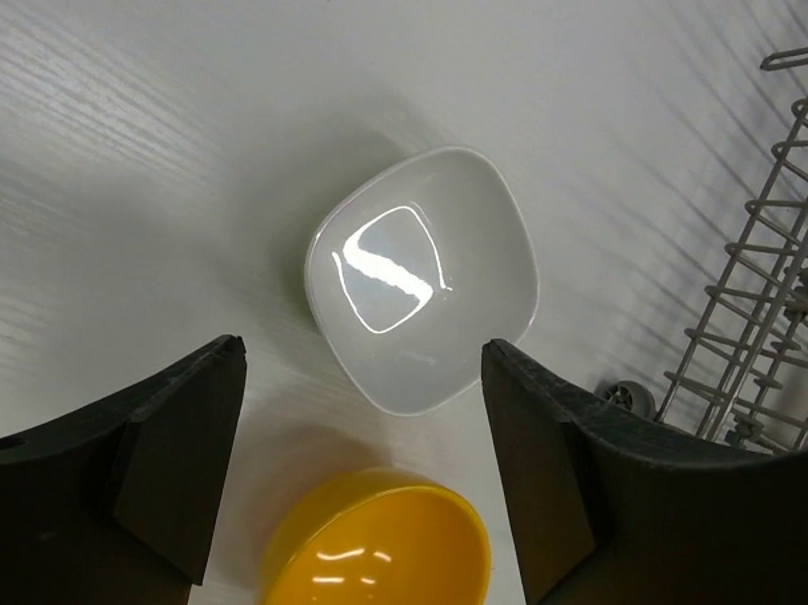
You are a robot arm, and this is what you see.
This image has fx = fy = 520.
The gap from the gripper tips to the white bowl at [422, 272] is around 4.4 inches.
The orange-yellow bowl at [379, 537] appears at a camera distance of 10.0 inches.
Compared with the fingertips, the orange-yellow bowl at [379, 537] sits off to the side by 0.1 inches to the right.
